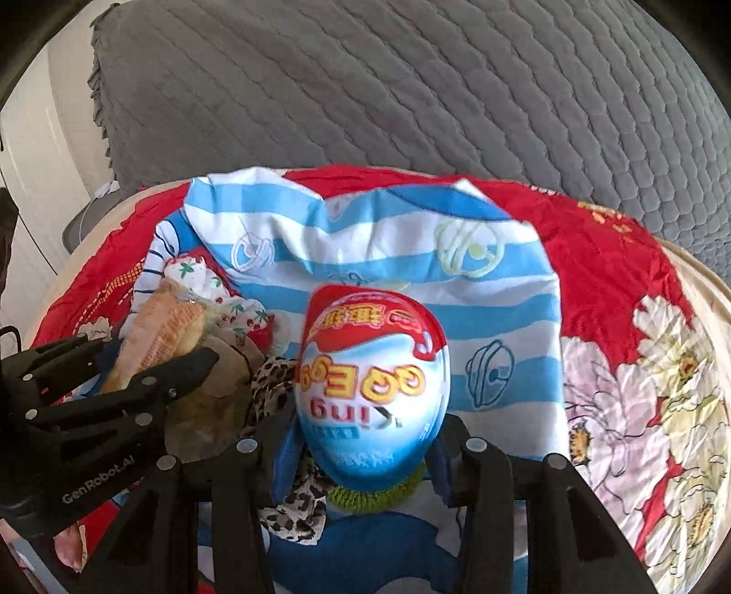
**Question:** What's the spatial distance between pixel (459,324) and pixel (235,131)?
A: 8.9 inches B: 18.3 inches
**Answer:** B: 18.3 inches

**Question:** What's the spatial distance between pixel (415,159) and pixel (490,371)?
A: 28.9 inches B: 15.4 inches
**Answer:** B: 15.4 inches

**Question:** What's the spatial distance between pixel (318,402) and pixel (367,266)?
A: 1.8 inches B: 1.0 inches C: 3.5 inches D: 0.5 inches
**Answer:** C: 3.5 inches

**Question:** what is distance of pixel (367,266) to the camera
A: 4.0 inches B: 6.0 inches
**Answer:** B: 6.0 inches

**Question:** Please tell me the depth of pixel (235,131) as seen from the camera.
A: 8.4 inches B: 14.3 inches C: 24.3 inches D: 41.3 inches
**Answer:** B: 14.3 inches

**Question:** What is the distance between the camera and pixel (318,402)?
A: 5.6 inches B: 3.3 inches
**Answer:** B: 3.3 inches

